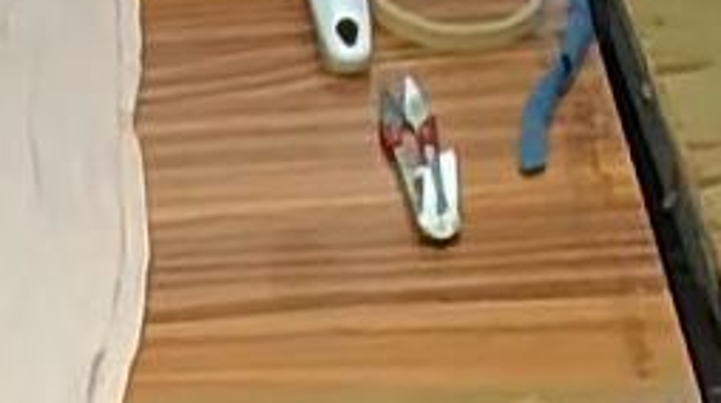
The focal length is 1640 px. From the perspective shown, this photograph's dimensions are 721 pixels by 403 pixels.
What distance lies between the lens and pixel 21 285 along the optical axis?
2.234ft

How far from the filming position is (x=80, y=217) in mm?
709

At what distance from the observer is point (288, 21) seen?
2.681 ft

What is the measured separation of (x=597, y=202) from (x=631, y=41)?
0.107 m

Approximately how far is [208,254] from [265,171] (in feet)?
0.189

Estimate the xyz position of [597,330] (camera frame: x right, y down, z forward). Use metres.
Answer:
(0.097, 0.053, 0.668)

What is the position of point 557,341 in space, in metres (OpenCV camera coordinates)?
(0.080, 0.057, 0.663)

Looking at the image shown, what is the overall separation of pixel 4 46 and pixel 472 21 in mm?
227

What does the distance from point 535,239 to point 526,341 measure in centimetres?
6.1

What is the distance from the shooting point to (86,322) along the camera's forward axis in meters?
0.657

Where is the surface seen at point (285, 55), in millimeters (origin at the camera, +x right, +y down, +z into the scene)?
(-36, -71, 795)

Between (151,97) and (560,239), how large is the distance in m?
0.205

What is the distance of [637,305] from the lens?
673mm

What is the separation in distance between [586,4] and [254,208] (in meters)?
0.210

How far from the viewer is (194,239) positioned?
27.97 inches

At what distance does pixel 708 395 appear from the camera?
0.645 m

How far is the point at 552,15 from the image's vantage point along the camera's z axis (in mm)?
813

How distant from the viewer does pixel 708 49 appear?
78.4cm
